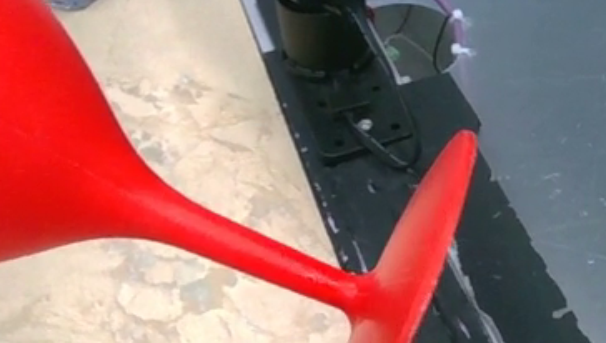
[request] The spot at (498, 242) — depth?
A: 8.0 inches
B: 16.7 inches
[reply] B: 16.7 inches
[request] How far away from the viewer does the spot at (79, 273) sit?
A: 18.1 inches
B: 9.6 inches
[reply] A: 18.1 inches
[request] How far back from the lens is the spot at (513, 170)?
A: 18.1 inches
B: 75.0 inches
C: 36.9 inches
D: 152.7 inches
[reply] A: 18.1 inches
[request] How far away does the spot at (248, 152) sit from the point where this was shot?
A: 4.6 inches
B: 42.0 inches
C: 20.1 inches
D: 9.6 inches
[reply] C: 20.1 inches
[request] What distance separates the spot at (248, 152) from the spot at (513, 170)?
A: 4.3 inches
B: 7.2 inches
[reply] B: 7.2 inches
